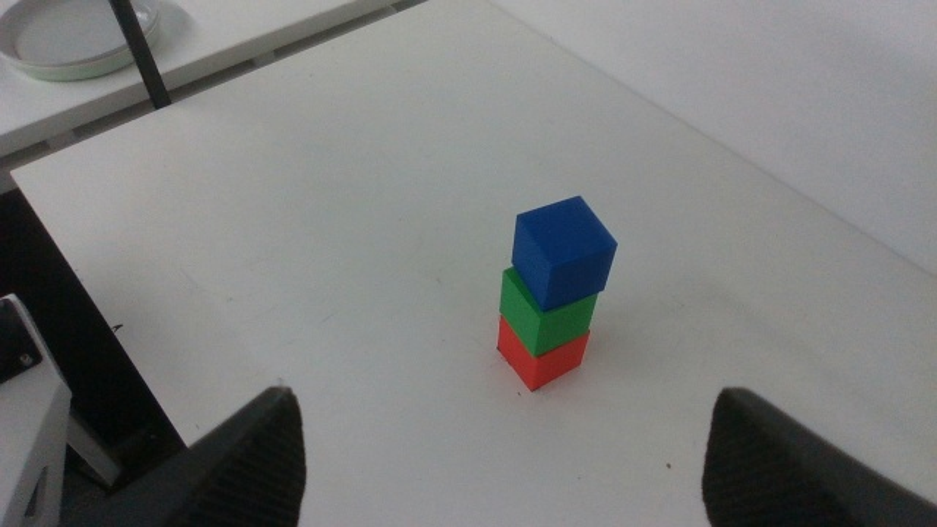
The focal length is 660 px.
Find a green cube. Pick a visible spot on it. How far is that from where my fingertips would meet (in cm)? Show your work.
Where the fingertips would meet: at (505, 438), depth ≈ 11.9 cm
Green cube: at (545, 328), depth ≈ 46.9 cm
Ahead = object depth - fingertip depth = 46.9 - 11.9 = 35.0 cm
Right of the fingertips ≈ 4.8 cm
Down from the fingertips ≈ 1.5 cm
Distance = sqrt(ahead^2 + right^2 + down^2) = sqrt(35.0^2 + 4.8^2 + 1.5^2) = 35.4 cm
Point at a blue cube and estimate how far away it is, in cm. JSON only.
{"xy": [564, 242], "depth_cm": 42.4}
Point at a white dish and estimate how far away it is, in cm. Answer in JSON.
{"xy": [63, 43], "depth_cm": 78.3}
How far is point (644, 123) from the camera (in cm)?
74.0
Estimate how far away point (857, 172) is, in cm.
61.6
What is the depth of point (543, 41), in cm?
82.8
